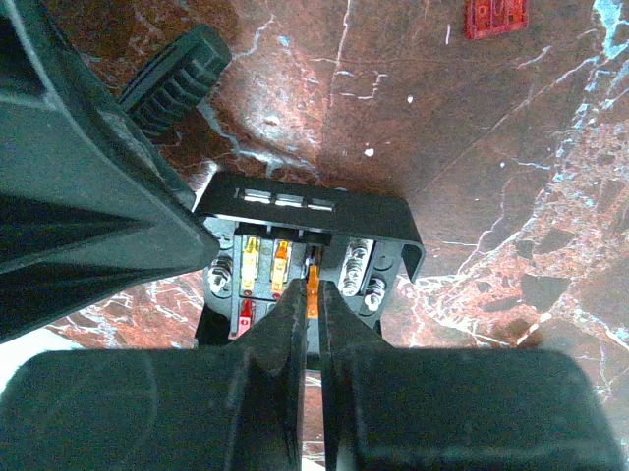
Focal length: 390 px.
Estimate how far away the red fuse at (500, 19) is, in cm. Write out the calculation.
Real size ≈ 2.0 cm
Endpoints: (465, 19), (528, 19)
Size in the image = 528 - 465 = 63 px
Distance = focal length * real size / size in the image = 390 * 2.0 / 63 = 12.4 cm
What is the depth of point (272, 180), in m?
0.160
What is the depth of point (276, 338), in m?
0.086
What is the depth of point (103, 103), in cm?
10.9
